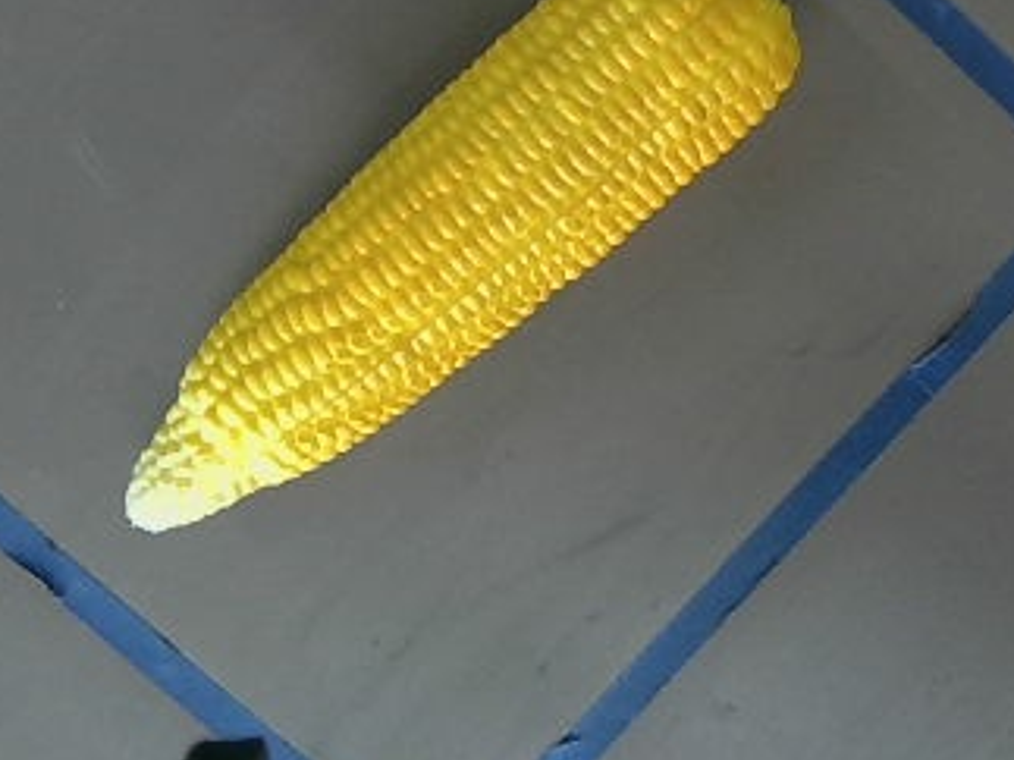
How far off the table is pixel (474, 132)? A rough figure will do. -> around 4 cm
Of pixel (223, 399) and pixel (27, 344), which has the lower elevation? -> pixel (27, 344)
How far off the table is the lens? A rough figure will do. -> around 35 cm
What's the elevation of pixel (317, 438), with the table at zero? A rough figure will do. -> around 4 cm
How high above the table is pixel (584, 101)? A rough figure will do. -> around 4 cm
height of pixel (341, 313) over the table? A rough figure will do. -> around 4 cm
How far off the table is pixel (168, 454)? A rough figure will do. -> around 3 cm
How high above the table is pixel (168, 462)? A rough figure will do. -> around 3 cm
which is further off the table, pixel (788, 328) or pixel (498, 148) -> pixel (498, 148)
